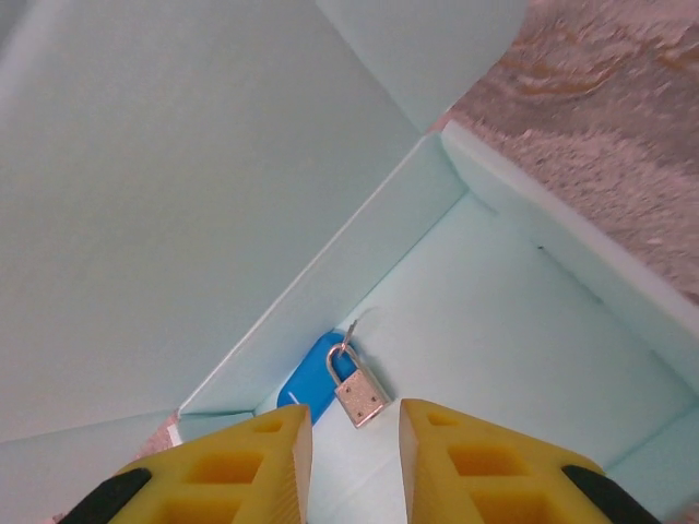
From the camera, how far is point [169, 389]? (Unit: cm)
15.3
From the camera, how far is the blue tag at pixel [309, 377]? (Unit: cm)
18.4
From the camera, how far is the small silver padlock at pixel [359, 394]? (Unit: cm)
16.8
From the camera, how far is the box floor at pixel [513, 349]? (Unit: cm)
14.6
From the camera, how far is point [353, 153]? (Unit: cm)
12.1
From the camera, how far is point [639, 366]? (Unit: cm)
12.6
